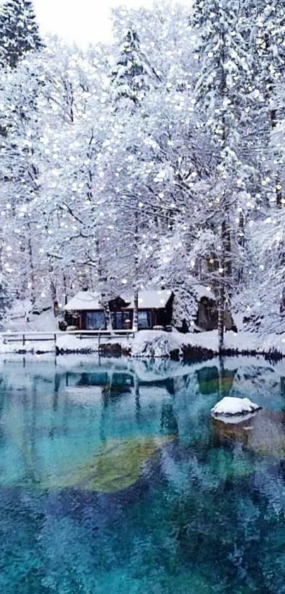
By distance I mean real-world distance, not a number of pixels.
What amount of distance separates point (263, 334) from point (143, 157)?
38.3 ft

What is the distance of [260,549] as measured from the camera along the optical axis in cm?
671

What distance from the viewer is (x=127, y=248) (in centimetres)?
3000

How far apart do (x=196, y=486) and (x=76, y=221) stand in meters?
24.1

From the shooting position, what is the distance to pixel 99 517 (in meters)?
7.65

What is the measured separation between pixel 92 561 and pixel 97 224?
80.0ft

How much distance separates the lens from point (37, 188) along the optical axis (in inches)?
1330

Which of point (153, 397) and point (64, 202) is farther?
point (64, 202)

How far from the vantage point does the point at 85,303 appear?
3272cm

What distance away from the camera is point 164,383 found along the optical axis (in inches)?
764

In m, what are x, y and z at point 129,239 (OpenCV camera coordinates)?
(-0.80, -3.41, 29.98)

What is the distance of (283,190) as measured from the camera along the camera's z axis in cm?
2481

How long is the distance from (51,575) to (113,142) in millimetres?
25097

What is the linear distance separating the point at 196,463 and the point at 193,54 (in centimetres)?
2636

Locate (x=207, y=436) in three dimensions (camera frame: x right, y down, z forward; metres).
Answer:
(1.53, 3.29, 11.93)

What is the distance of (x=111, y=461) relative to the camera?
10.3 m

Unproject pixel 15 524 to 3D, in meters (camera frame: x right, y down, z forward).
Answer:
(-1.88, 3.36, 7.49)

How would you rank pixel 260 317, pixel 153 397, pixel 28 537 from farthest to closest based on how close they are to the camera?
pixel 260 317
pixel 153 397
pixel 28 537

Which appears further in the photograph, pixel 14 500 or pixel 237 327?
pixel 237 327

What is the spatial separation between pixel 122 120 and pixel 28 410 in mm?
18896

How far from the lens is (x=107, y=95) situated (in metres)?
30.5

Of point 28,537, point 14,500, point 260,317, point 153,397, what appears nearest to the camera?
point 28,537

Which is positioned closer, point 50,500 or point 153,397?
point 50,500
